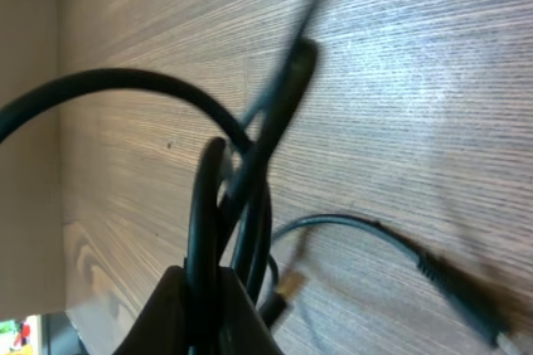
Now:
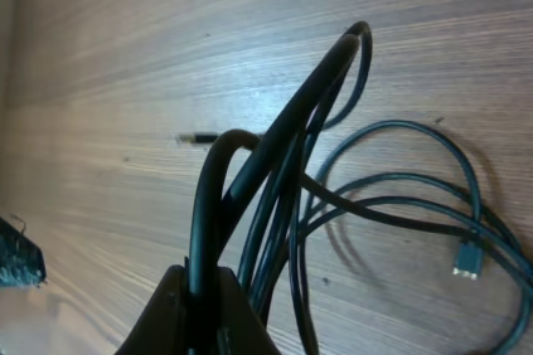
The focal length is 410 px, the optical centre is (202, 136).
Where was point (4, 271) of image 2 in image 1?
moved
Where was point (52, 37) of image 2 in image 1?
out of view
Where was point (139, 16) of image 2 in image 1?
out of view
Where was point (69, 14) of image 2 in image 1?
out of view
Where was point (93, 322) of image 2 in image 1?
hidden
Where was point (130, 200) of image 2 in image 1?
[176, 200]
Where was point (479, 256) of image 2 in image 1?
out of view
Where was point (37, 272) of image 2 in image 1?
moved
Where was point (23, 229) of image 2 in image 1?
[83, 212]
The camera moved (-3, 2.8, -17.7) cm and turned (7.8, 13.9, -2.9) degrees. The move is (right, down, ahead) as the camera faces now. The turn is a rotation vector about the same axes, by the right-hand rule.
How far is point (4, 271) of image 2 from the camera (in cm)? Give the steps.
In image 1: it moved, so can't triangulate
Depth ≈ 15.1 cm
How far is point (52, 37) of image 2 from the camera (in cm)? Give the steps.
In image 1: out of view, so can't triangulate
Depth ≈ 78.1 cm
